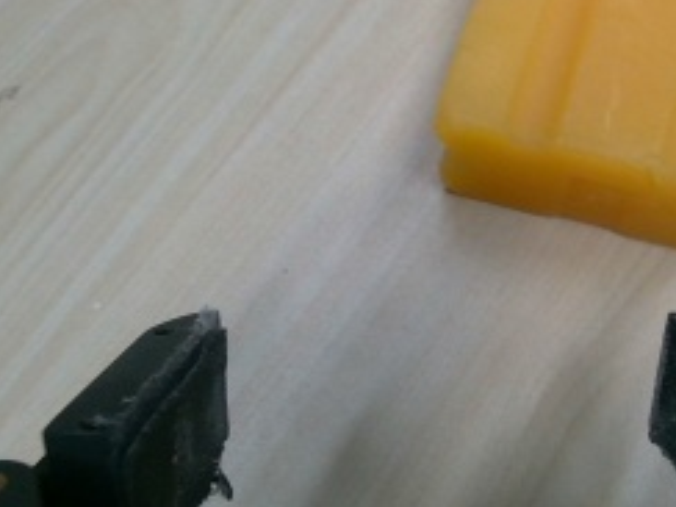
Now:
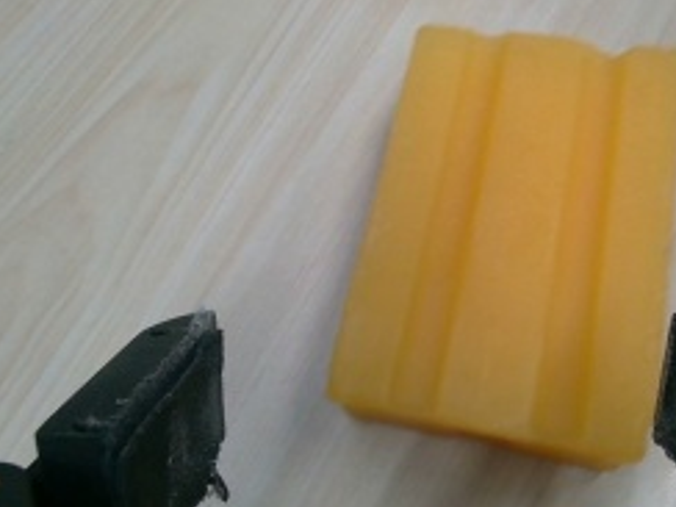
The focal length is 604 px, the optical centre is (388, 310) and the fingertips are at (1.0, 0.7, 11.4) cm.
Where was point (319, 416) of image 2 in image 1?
[411, 189]
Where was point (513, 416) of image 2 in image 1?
[645, 146]
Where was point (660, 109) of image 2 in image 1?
out of view
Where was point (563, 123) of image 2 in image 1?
out of view
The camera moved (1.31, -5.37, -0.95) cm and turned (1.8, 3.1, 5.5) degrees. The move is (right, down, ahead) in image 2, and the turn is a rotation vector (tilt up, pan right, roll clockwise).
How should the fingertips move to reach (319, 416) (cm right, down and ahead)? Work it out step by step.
Same point in image 1: (411, 189)
Lens distortion: small
Without the rotation = (411, 189) rotated by (-1.8, -3.1, -5.5) degrees = (368, 209)
Parallax in y = 209 - 416 = -207 px
Pixels from centre = 209 - 310 = -101 px
Depth = (focal length * move down - pixels from centre * move ahead) / parallax = (604 * (-5.37) - (-101) * (-0.95)) / (-207) = (-3243.48 - 95.95) / (-207) = -3339.43 / (-207) = 16.1 cm
Right of the camera = (x - centre x) * depth / focal length = (319 - 388) * 16.1 / 604 = -1.8 cm
Down from the camera = (y - centre y) * depth / focal length = (416 - 310) * 16.1 / 604 = 2.8 cm
Offset = (right, down, depth) - fingertips = (-1.8, 2.8, 16.1) - (1.0, 0.7, 11.4) = (-2.8, 2.1, 4.7) cm
Between the fingers? no
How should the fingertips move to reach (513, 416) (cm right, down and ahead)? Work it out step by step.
Same point in image 1: (645, 146)
Lens distortion: small
Without the rotation = (645, 146) rotated by (-1.8, -3.1, -5.5) degrees = (590, 148)
Parallax in y = 148 - 416 = -268 px
Pixels from centre = 148 - 310 = -162 px
Depth = (focal length * move down - pixels from centre * move ahead) / parallax = (604 * (-5.37) - (-162) * (-0.95)) / (-268) = (-3243.48 - 153.9) / (-268) = -3397.38 / (-268) = 12.7 cm
Right of the camera = (x - centre x) * depth / focal length = (513 - 388) * 12.7 / 604 = 2.6 cm
Down from the camera = (y - centre y) * depth / focal length = (416 - 310) * 12.7 / 604 = 2.2 cm
Offset = (right, down, depth) - fingertips = (2.6, 2.2, 12.7) - (1.0, 0.7, 11.4) = (1.6, 1.5, 1.3) cm
Between the fingers? maybe
